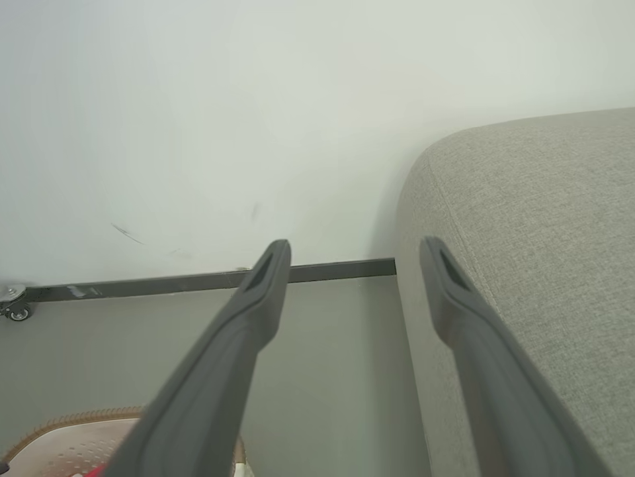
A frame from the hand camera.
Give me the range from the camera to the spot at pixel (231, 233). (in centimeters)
Approx. 63 centimeters.
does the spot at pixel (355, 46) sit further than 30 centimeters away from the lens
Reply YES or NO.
YES.
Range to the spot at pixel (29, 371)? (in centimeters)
Approx. 65 centimeters.
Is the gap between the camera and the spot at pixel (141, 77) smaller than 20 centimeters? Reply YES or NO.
NO.
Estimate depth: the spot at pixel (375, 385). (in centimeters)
Approx. 52 centimeters.
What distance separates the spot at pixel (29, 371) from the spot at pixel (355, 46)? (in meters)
Approx. 0.82 meters.
